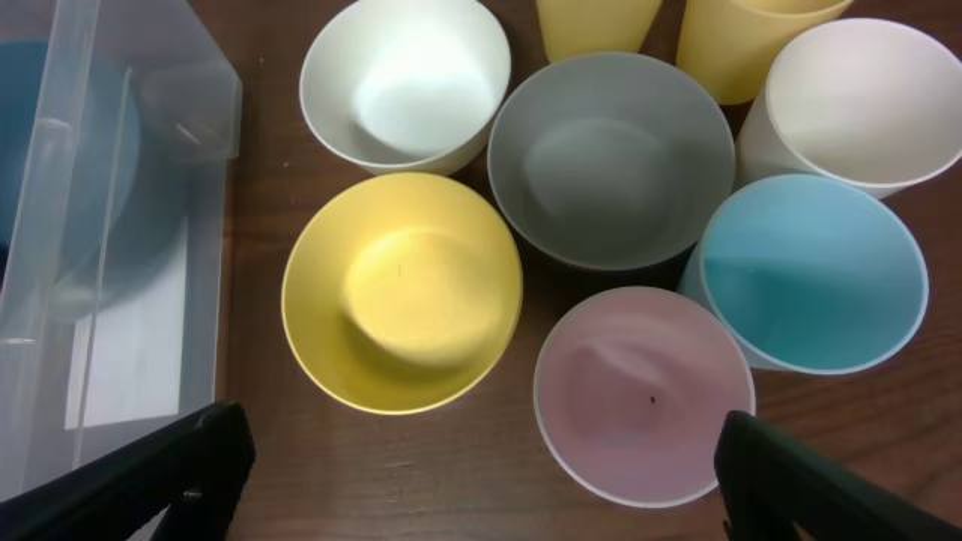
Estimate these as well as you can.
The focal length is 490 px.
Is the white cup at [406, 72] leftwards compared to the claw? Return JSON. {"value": true}
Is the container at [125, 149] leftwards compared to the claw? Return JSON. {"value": true}
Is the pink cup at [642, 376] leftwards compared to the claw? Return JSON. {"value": false}
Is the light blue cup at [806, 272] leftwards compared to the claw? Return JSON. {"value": false}
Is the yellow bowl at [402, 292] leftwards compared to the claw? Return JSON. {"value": true}
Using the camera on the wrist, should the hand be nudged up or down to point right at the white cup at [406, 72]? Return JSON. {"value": "up"}
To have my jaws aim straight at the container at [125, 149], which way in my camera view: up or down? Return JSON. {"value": "up"}
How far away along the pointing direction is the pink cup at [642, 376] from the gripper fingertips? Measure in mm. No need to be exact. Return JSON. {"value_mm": 132}
